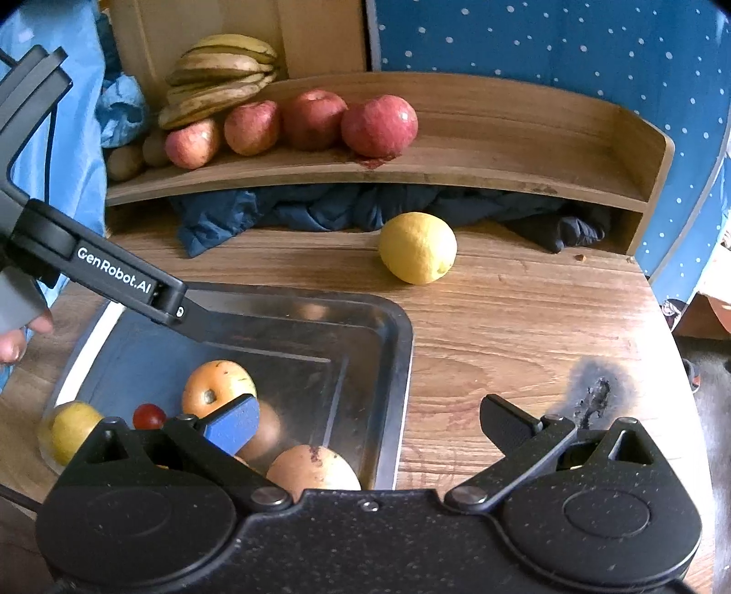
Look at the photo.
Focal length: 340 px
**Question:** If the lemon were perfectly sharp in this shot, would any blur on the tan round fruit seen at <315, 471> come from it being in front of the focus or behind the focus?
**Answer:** In front of the focus.

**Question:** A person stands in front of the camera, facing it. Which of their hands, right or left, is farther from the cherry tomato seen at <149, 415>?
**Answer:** Left.

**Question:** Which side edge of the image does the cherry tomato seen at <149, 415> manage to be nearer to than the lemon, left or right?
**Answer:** Left.

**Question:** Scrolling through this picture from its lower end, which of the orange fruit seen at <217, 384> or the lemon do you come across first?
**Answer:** The orange fruit.

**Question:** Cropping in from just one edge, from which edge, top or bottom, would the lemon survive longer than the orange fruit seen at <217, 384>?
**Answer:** Bottom.

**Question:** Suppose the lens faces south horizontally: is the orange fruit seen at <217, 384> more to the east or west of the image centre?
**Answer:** East.

